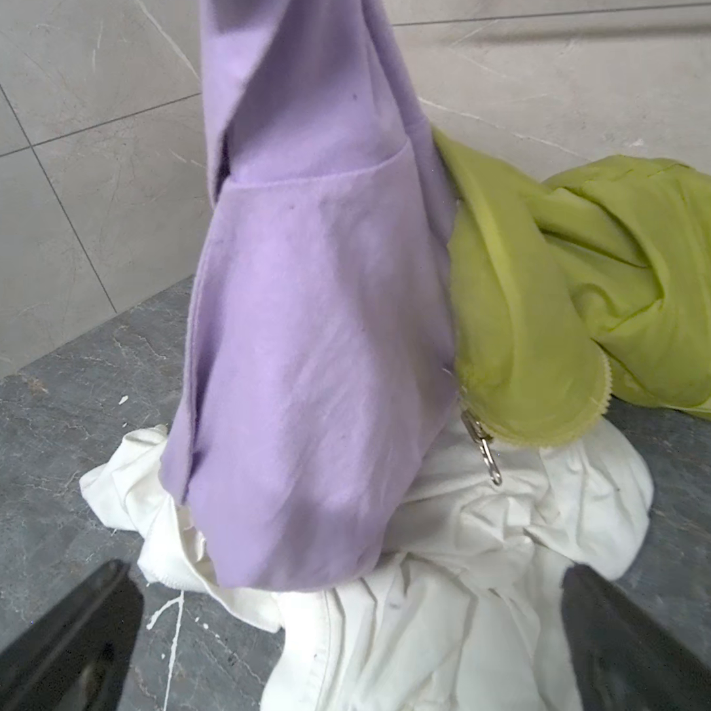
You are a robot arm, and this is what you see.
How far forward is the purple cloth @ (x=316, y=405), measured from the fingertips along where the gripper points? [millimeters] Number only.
66
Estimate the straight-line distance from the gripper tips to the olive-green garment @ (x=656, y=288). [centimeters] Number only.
22.9
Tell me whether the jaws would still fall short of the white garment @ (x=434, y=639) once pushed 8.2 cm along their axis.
No.
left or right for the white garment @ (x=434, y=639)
right
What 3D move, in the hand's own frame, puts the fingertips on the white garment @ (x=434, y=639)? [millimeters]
right: 41; down: 123; forward: 59
